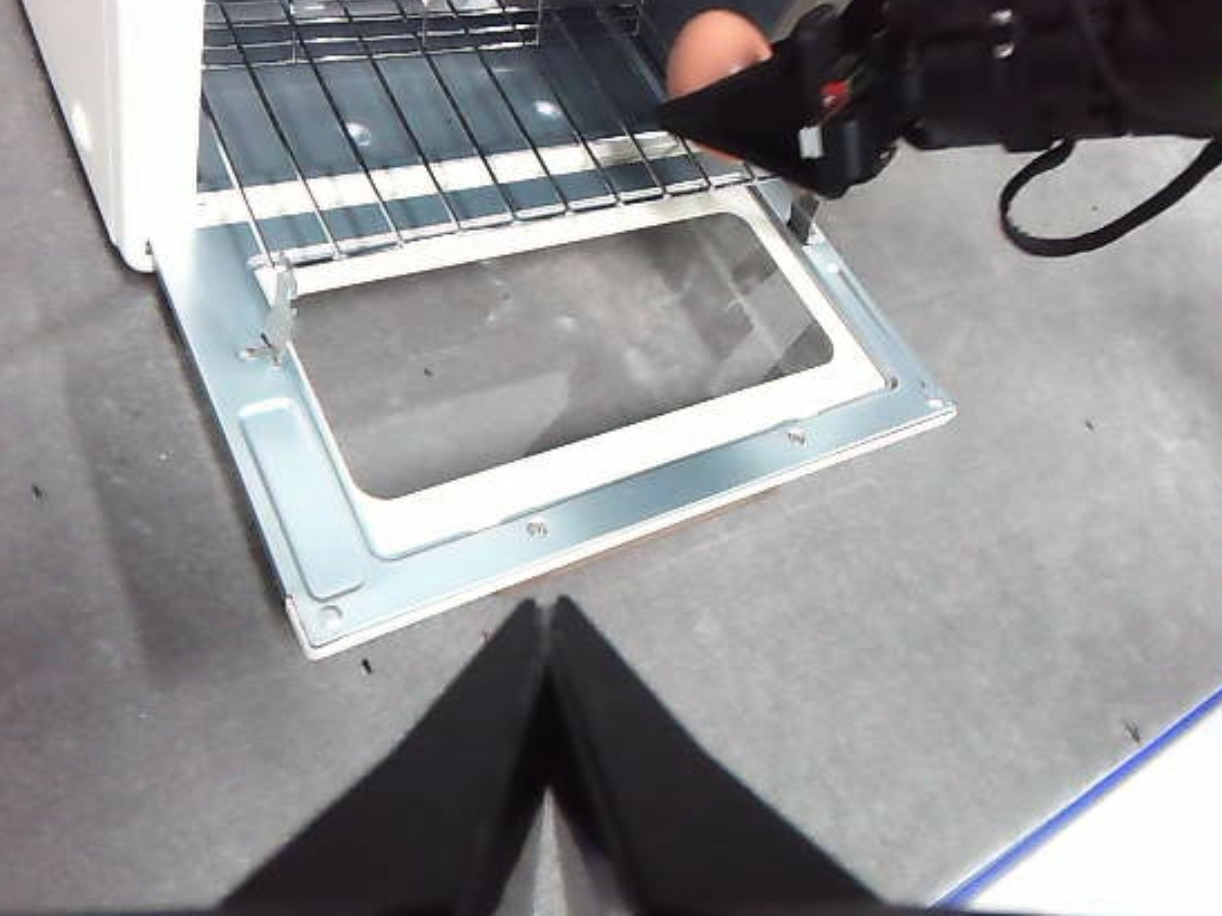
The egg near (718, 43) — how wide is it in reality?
Maybe 40 mm.
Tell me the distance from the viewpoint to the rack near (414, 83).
It's about 483 mm away.
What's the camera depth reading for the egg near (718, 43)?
Roughly 424 mm.
